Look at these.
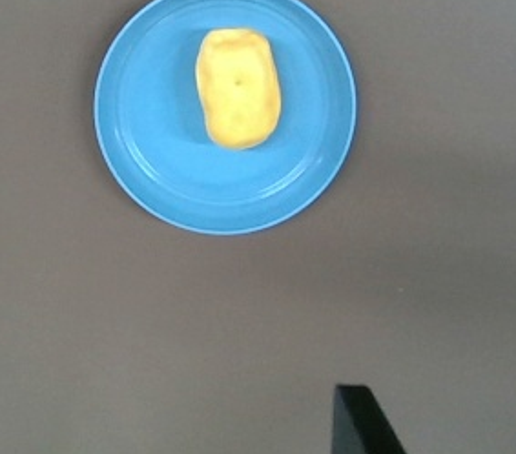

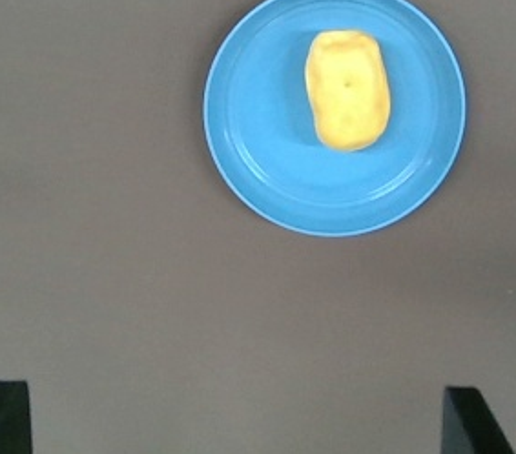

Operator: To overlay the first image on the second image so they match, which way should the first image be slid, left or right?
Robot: right
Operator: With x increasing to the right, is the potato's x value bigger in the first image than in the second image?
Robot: no
